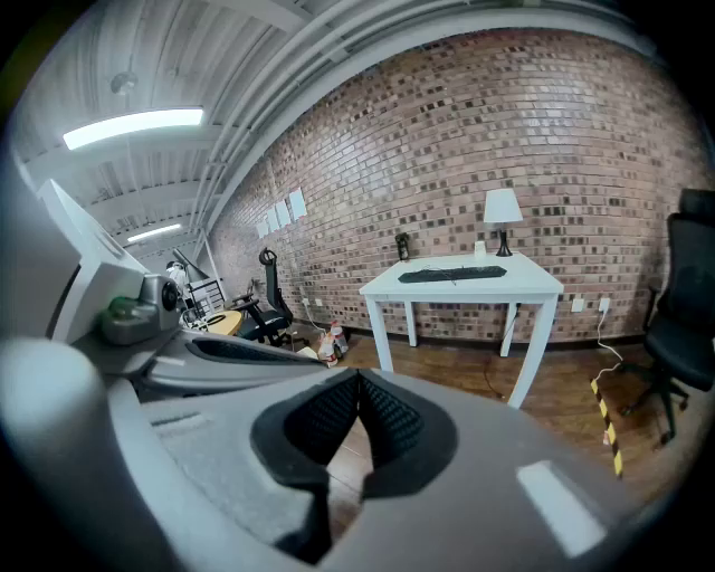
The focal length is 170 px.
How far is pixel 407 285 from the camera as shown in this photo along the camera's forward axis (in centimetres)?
69.6

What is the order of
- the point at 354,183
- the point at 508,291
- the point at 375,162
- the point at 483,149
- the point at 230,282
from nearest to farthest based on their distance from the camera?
the point at 508,291 < the point at 483,149 < the point at 375,162 < the point at 354,183 < the point at 230,282

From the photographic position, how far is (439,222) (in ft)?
3.34

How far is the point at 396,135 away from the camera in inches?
36.59

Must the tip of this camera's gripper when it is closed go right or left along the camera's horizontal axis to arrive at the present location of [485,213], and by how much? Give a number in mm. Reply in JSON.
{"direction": "right", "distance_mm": 708}

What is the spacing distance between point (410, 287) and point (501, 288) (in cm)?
33.3

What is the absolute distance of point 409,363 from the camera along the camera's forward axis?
1.23 meters

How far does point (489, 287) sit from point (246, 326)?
1789mm

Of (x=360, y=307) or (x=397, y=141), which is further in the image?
(x=360, y=307)

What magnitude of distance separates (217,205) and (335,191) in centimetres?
344.6

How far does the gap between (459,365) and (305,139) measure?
237.7 centimetres

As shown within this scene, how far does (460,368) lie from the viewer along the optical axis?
1037mm

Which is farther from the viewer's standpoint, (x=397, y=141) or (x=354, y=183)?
(x=354, y=183)

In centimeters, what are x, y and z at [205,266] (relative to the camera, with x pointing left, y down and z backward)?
(479.6, -58.9, -416.4)

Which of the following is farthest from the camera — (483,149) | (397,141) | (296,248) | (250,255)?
(250,255)

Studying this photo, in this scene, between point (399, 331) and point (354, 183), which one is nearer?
point (354, 183)

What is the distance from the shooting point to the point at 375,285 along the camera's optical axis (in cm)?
79.4

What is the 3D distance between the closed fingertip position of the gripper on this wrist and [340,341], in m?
1.51

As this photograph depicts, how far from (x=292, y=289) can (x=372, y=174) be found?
1.71m

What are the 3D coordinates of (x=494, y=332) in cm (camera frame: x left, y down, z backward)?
(-100.2, 34.8, -102.5)

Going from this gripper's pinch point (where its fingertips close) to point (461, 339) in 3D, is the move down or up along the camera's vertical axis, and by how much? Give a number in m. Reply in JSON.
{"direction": "down", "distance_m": 0.374}

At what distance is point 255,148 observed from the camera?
5.490ft

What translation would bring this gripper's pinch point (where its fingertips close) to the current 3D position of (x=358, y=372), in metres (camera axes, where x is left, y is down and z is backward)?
(-0.007, 0.005, 0.003)

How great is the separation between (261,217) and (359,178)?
1603 millimetres

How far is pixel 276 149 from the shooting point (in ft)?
4.98

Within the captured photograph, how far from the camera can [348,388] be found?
95 mm

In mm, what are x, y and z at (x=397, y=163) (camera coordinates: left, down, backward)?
(-267, -847, -1009)
